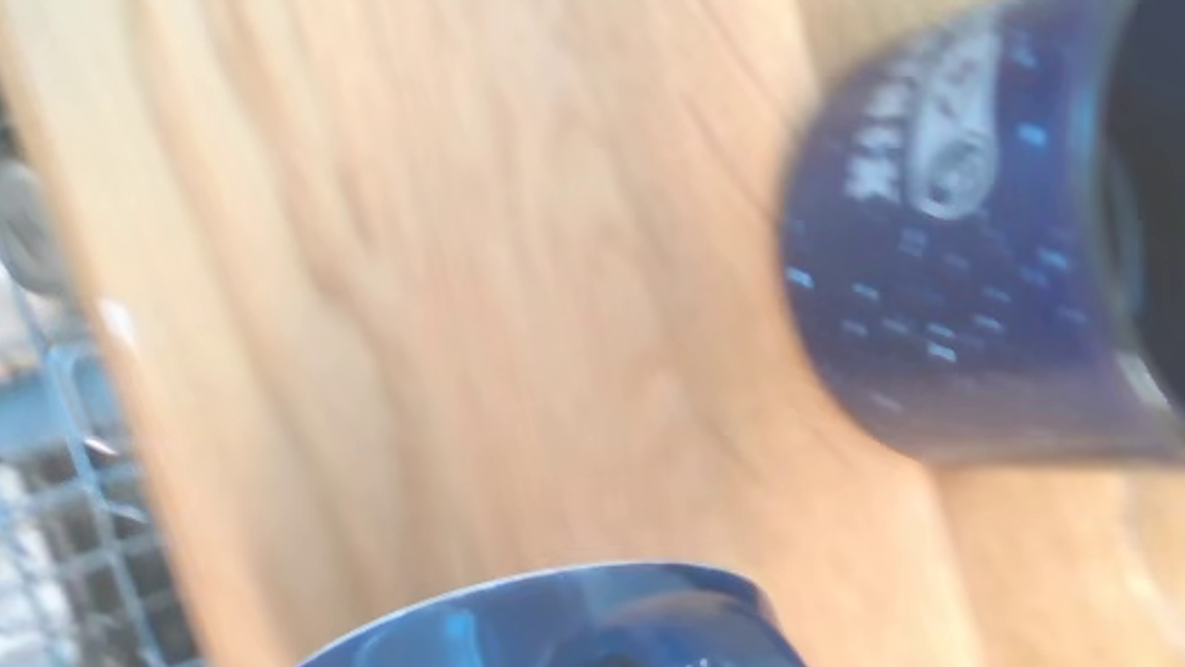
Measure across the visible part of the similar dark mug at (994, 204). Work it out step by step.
True span ≈ 8.3 cm
Opposite edges: (994, 3), (994, 461)
Apparent span = 461 - 3 = 458 px
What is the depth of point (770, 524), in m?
0.28
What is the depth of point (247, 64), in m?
0.24
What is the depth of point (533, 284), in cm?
26.0
